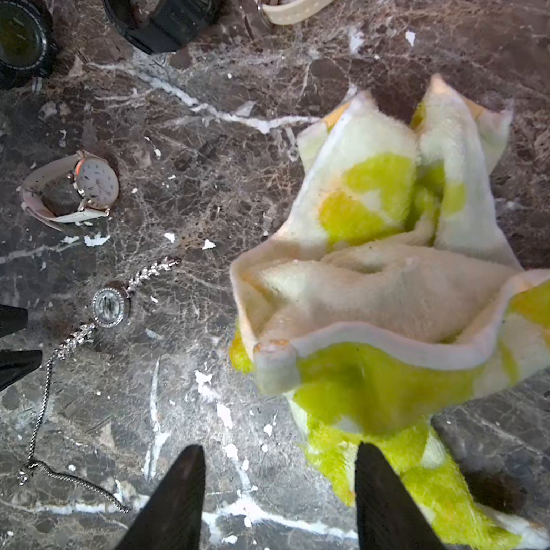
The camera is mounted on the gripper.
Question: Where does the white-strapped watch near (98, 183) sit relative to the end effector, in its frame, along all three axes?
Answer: 11.7 centimeters to the left, 2.7 centimeters up, 16.2 centimeters forward.

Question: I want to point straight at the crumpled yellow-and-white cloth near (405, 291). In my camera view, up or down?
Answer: Up.

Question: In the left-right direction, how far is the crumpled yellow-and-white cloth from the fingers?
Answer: 4.6 centimeters to the right.

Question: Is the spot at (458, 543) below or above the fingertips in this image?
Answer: Below.

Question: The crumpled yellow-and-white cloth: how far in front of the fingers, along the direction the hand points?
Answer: 4.8 centimeters.

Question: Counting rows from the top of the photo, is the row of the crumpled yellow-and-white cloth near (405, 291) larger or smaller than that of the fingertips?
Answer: Smaller.

